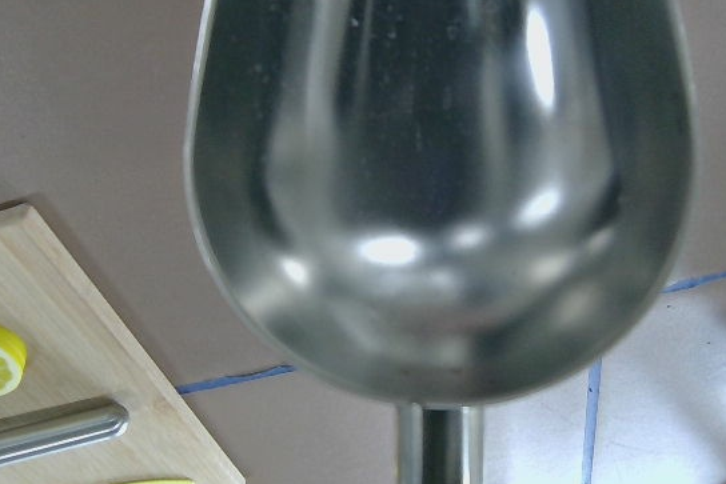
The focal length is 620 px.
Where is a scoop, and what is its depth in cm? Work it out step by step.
Location: (439, 139)
Edges: (200, 242), (674, 242)
Size in pixels = 674 - 200 = 474 px
Real size ≈ 8.2 cm
Depth = focal length × real size / size in pixels = 620 × 8.2 / 474 = 10.7 cm
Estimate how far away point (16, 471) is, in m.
0.49
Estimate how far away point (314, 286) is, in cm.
10.1
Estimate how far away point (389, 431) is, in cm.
55.0
